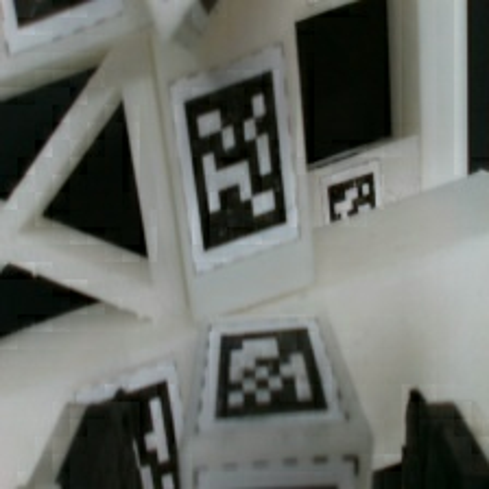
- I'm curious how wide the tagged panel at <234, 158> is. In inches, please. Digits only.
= 1.1
